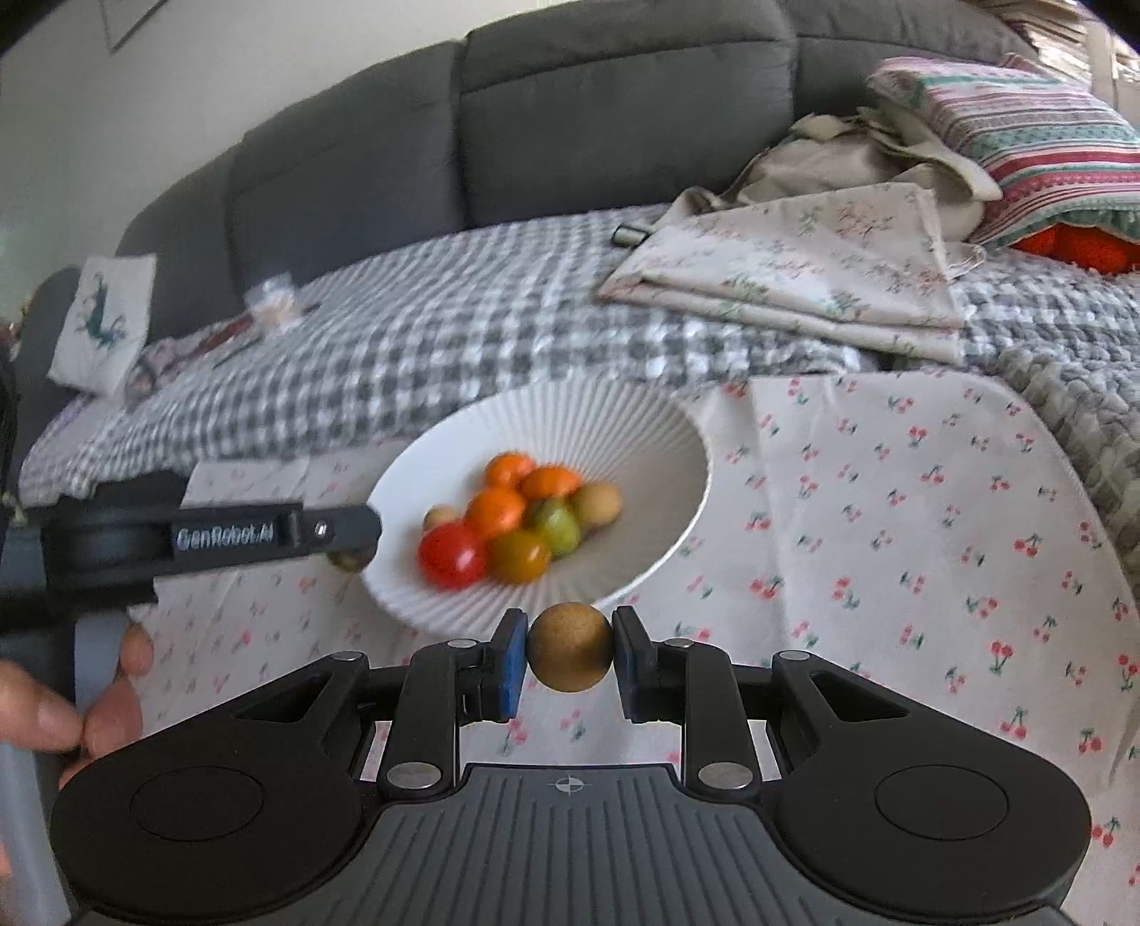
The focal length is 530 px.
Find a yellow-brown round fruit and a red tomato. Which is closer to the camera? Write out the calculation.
Yellow-brown round fruit: pixel (571, 638), depth ≈ 11.9 cm
Red tomato: pixel (453, 558), depth ≈ 26.5 cm
Compare the depths: 11.9 < 26.5
Closer: yellow-brown round fruit
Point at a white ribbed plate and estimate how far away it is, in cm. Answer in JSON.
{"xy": [627, 435], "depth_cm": 33.9}
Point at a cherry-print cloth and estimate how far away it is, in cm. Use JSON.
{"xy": [904, 528], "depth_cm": 25.1}
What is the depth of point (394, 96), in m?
0.752
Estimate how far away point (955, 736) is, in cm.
5.4
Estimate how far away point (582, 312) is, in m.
0.431
